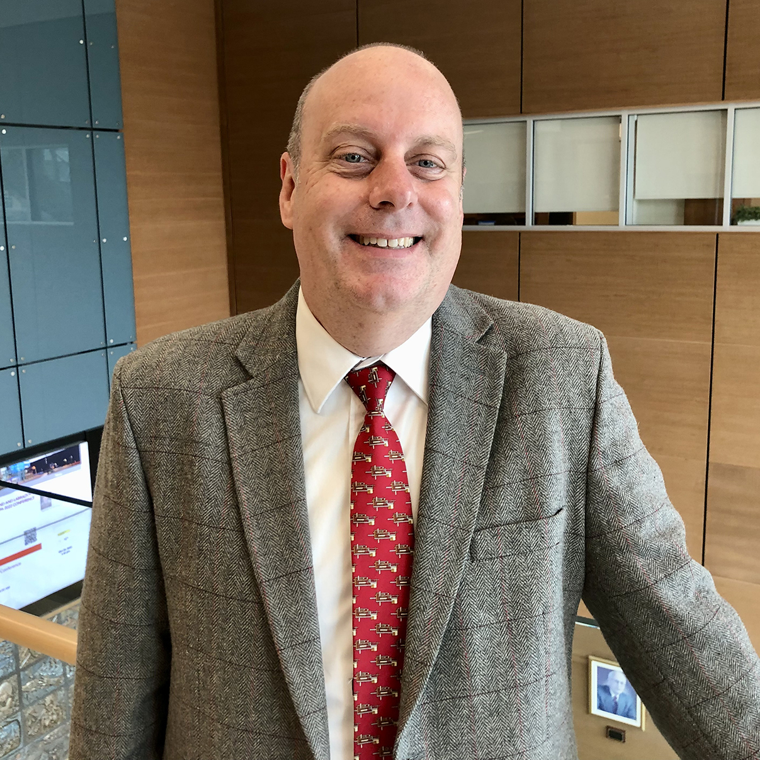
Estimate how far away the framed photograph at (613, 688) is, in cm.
133.4
